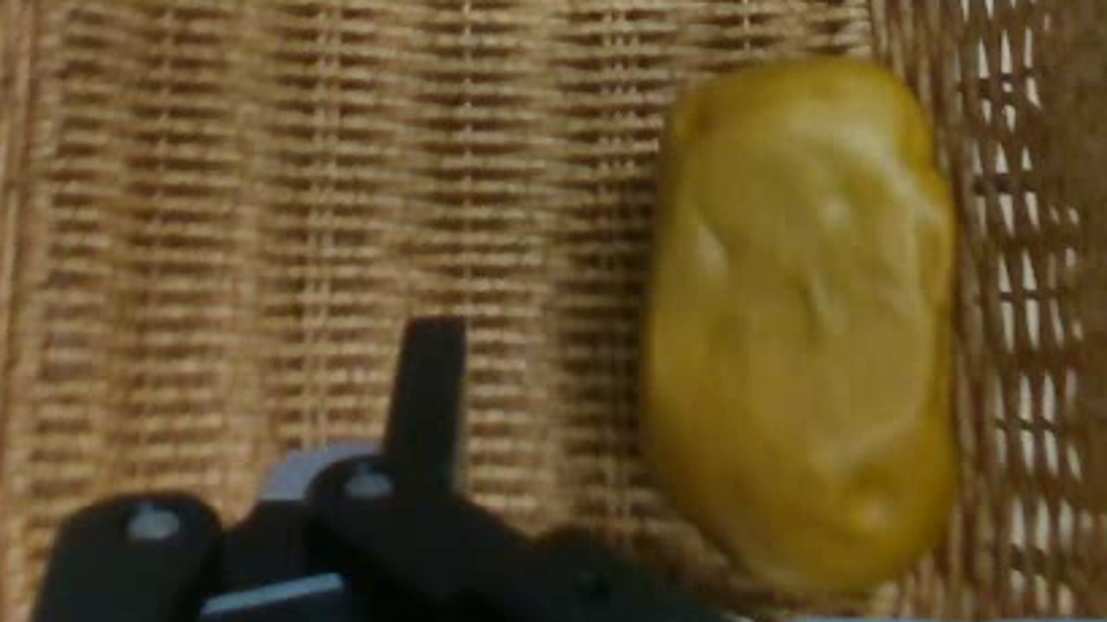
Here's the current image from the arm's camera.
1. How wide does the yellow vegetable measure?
around 0.05 metres
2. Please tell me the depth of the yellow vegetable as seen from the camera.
around 0.27 metres
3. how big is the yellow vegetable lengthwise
around 0.09 metres
